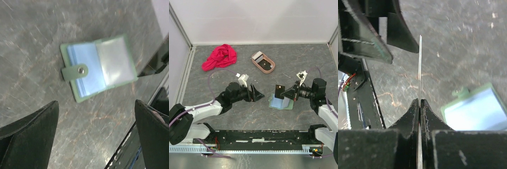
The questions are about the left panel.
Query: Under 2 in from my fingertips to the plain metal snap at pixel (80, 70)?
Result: Nope
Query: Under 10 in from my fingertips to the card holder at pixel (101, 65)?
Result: Yep
